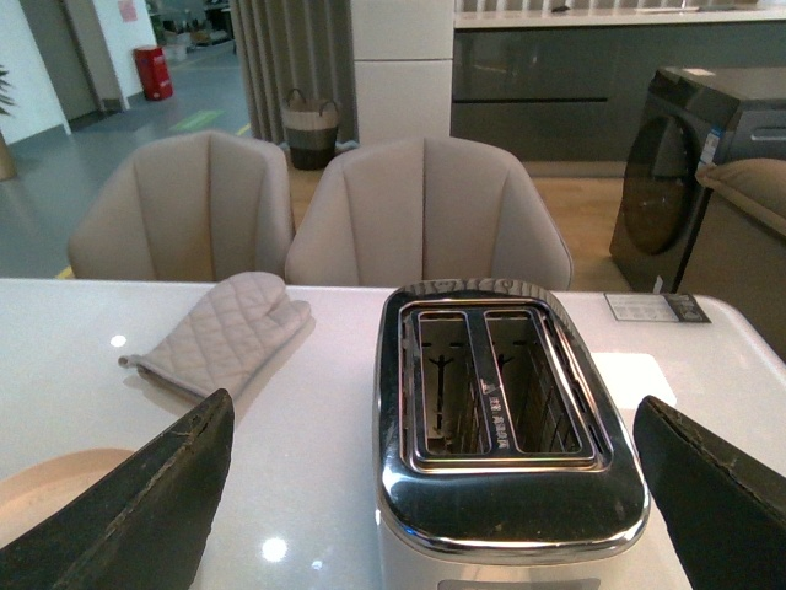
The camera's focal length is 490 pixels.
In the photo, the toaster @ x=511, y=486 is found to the right of the gripper.
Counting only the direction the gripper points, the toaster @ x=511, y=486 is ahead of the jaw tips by 10 centimetres.
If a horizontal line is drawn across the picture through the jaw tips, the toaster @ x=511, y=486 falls below it.
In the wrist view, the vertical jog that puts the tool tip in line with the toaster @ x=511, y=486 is 15 centimetres down.
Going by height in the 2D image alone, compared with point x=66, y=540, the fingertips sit higher.
